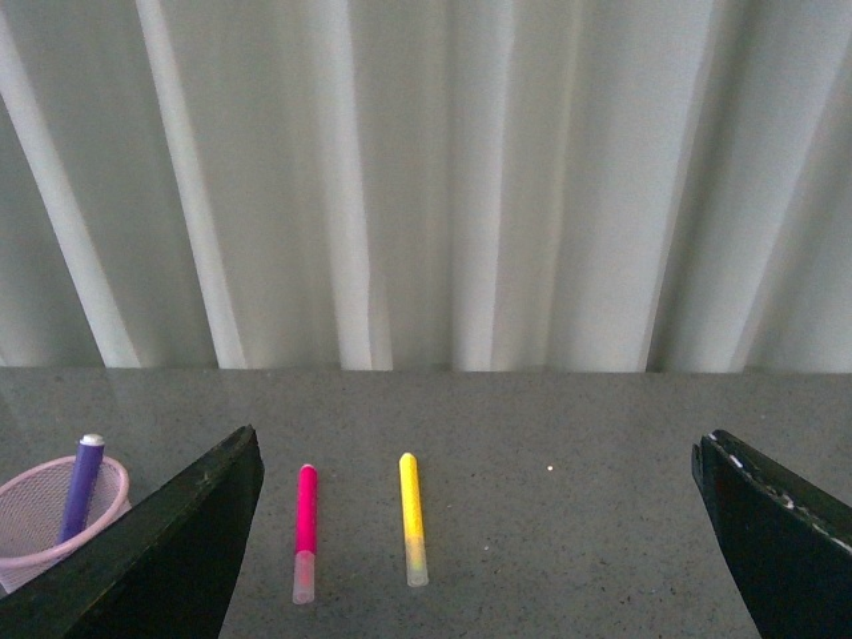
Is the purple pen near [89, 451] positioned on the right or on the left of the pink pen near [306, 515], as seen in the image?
left

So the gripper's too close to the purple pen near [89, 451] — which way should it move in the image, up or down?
up

